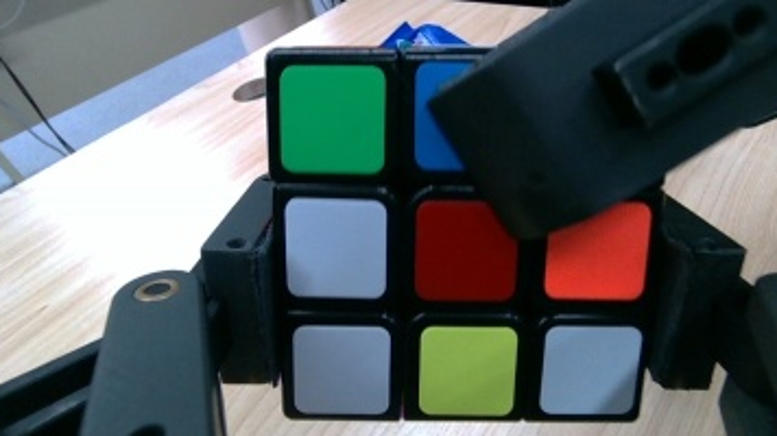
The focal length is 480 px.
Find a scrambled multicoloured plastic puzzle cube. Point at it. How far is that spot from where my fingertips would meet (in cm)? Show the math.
Where the fingertips would meet: at (439, 200), depth ≈ 11.2 cm
Scrambled multicoloured plastic puzzle cube: at (450, 321), depth ≈ 7.8 cm
Forward = object depth − fingertip depth = 7.8 − 11.2 = -3.4 cm
Right of the fingertips ≈ -0.1 cm
Down from the fingertips ≈ 2.0 cm
Straight-line distance = √(forward² + right² + down²) = √((-3.4)² + (-0.1)² + 2.0²) = 3.9 cm
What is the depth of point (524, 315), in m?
0.078
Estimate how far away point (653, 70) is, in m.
0.054
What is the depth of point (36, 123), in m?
1.338
